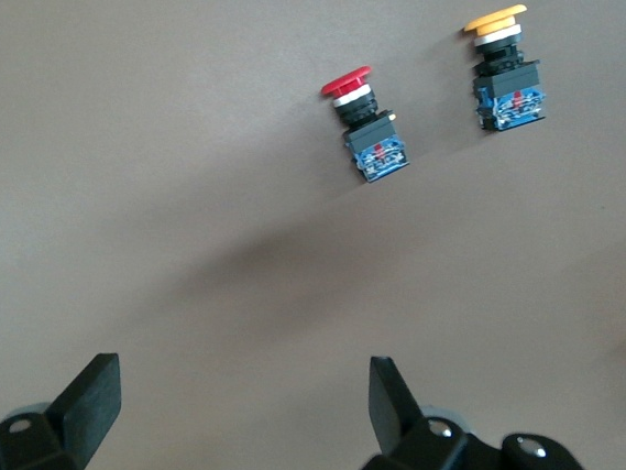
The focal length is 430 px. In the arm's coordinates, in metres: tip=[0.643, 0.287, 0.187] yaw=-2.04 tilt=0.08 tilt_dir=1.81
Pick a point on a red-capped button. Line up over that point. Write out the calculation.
Red-capped button: at (351, 82)
Going straight down, the gripper lands at: (274, 247)
Error right in the picture: about 0.057 m
Error up in the picture: about 0.126 m
Picture right, in the arm's axes = (cos(yaw), sin(yaw)) = (cos(-2.04), sin(-2.04)) = (-0.452, -0.892)
Picture up, in the arm's axes = (-sin(yaw), cos(yaw)) = (0.892, -0.452)
Move = error right * picture right + error up * picture up = 0.057 * (-0.452, -0.892) + 0.126 * (0.892, -0.452) = (0.087, -0.108) m
Goal = tip + move = (0.643, 0.287) + (0.087, -0.108) = (0.730, 0.179) m
Distance to move = sqrt(0.087^2 + (-0.108)^2) = 0.139 m
Lined up before moving (within 0.02 m)? 0.139 >= 0.02, so no
